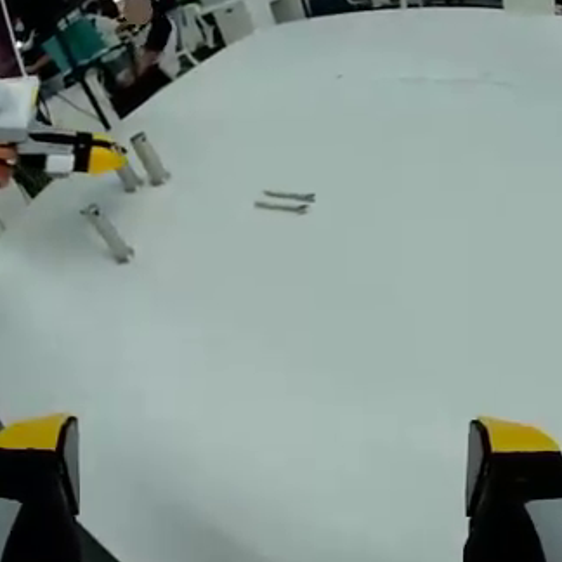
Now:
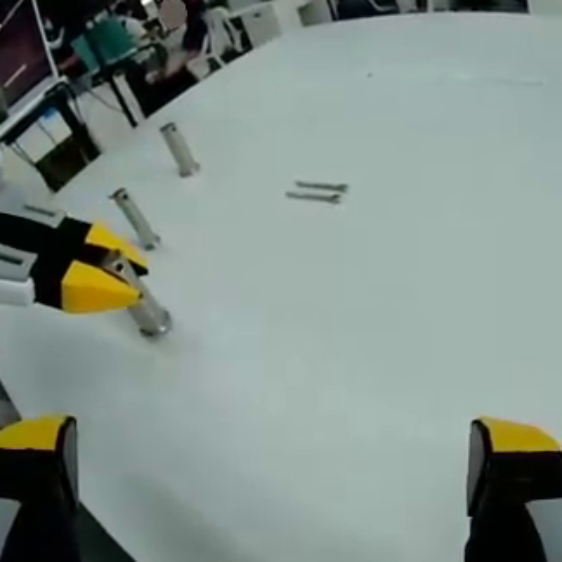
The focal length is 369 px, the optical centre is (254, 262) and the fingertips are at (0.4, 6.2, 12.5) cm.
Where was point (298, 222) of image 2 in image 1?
[269, 232]
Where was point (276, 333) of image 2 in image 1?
[250, 345]
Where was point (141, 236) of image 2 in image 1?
[114, 250]
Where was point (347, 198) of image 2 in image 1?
[315, 209]
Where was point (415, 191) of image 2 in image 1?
[384, 198]
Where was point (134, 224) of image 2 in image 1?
[106, 238]
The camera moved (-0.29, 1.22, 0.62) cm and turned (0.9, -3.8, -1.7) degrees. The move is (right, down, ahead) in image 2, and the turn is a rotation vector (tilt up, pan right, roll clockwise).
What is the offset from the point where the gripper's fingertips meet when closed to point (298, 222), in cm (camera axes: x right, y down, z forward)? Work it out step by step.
In image 1: (269, 232)
Lens distortion: small
Corrected for the turn = (269, 232) rotated by (-0.9, 3.8, 1.7) degrees = (294, 239)
Parallax in y = 239 - 222 = 17 px
Pixels from centre = 239 - 262 = -23 px
Depth = (focal length * move down - pixels from centre * move ahead) / parallax = (369 * 1.22 - (-23) * 0.62) / 17 = (450.18 - (-14.26)) / 17 = 464.44 / 17 = 27.3 cm
Right of the camera = (x - centre x) * depth / focal length = (298 - 254) * 27.3 / 369 = 3.3 cm
Down from the camera = (y - centre y) * depth / focal length = (222 - 262) * 27.3 / 369 = -3.0 cm
Offset = (right, down, depth) - fingertips = (3.3, -3.0, 27.3) - (0.4, 6.2, 12.5) = (2.9, -9.2, 14.8) cm
Between the fingers? no
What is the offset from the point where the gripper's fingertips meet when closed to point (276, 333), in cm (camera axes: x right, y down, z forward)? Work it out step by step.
In image 1: (250, 345)
Lens distortion: small
Corrected for the turn = (250, 345) rotated by (-0.9, 3.8, 1.7) degrees = (272, 351)
Parallax in y = 351 - 333 = 18 px
Pixels from centre = 351 - 262 = 89 px
Depth = (focal length * move down - pixels from centre * move ahead) / parallax = (369 * 1.22 - 89 * 0.62) / 18 = (450.18 - 55.18) / 18 = 395 / 18 = 21.9 cm
Right of the camera = (x - centre x) * depth / focal length = (276 - 254) * 21.9 / 369 = 1.3 cm
Down from the camera = (y - centre y) * depth / focal length = (333 - 262) * 21.9 / 369 = 4.2 cm
Offset = (right, down, depth) - fingertips = (1.3, 4.2, 21.9) - (0.4, 6.2, 12.5) = (0.9, -2.0, 9.4) cm
Between the fingers? no
